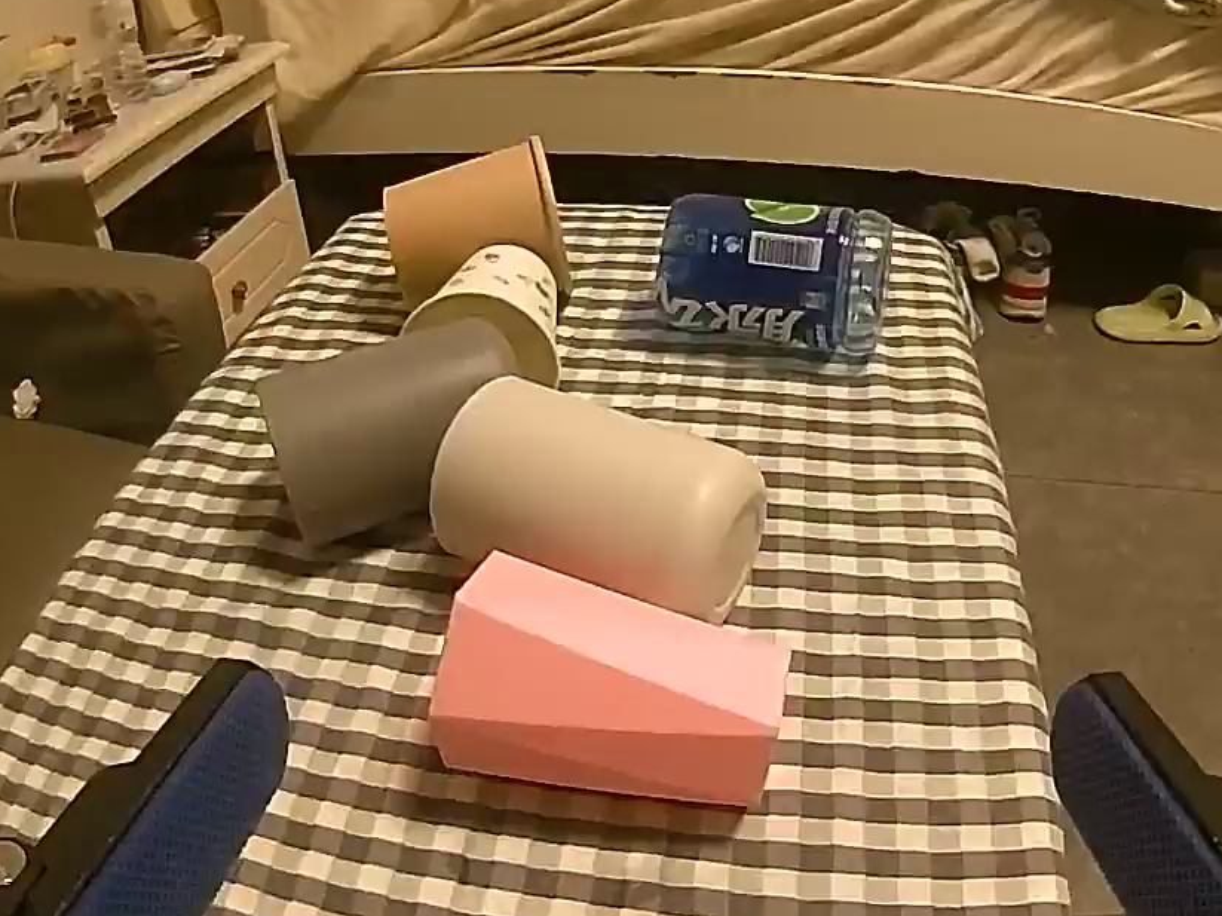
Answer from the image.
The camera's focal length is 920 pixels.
If this photo were flipped left-to-right, would the brown paper cup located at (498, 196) appear to the left or right of the blue bottle pack?
Answer:
right
Along the camera's left-right direction, which way would the blue bottle pack have to move to get farther from the brown paper cup: left or right?
Answer:
right
